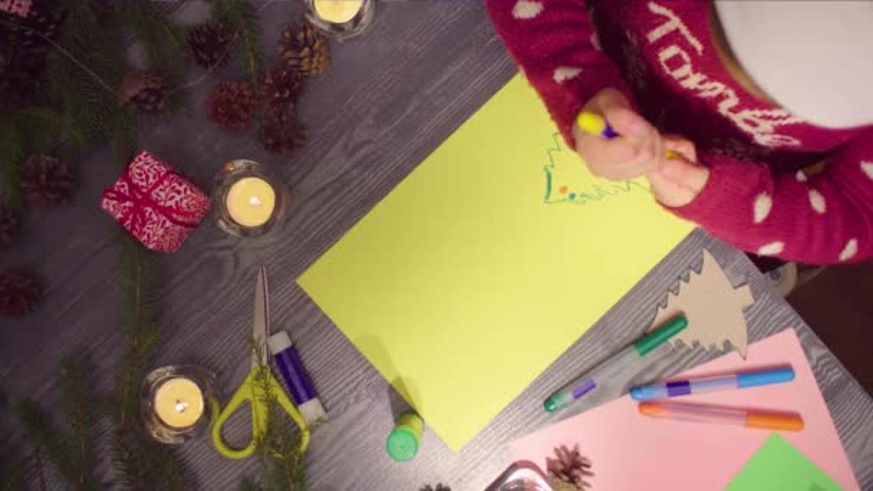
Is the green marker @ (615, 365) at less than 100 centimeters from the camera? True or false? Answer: True
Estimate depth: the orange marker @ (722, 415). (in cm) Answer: 76.8 centimeters
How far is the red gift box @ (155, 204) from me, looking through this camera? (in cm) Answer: 73.1 centimeters
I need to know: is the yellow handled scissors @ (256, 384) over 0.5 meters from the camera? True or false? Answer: True
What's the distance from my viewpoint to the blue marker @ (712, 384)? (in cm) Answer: 76.7 centimeters
